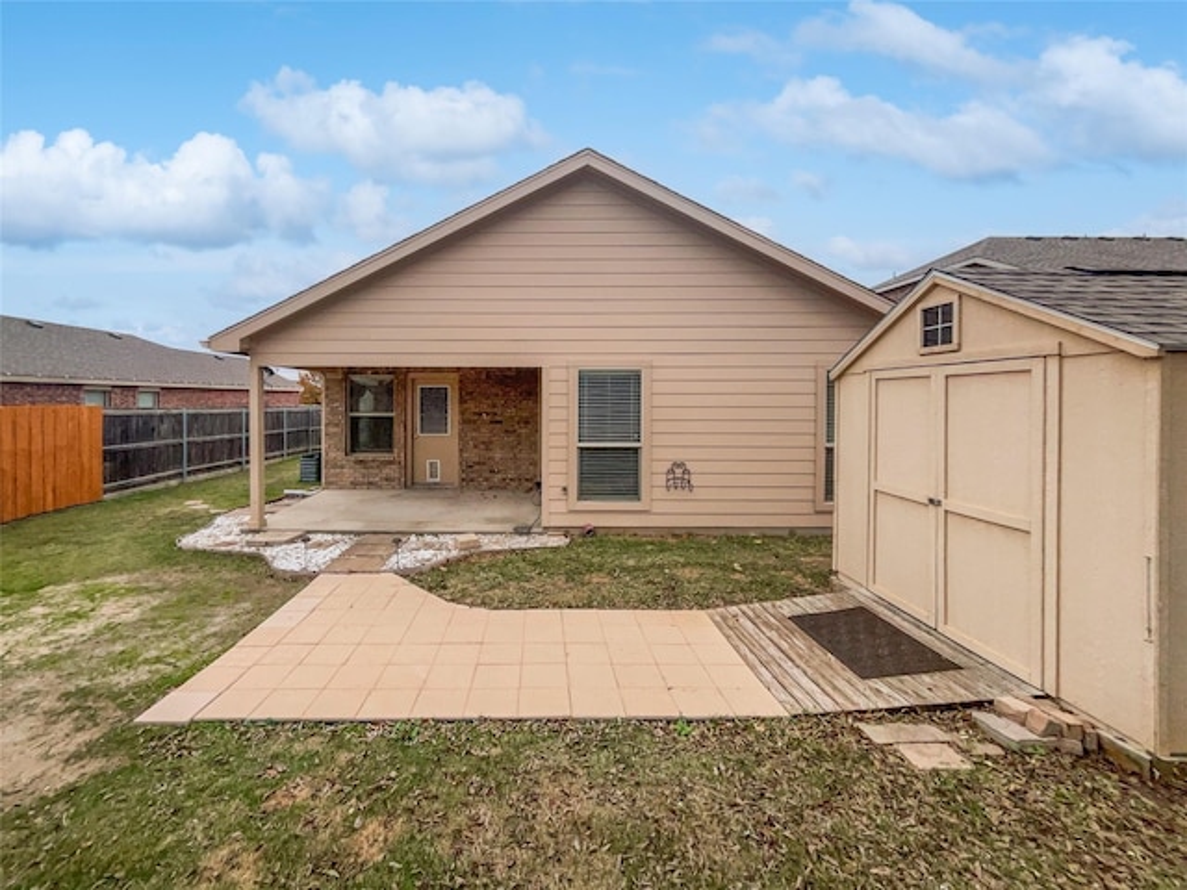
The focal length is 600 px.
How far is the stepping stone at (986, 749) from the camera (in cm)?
321.8
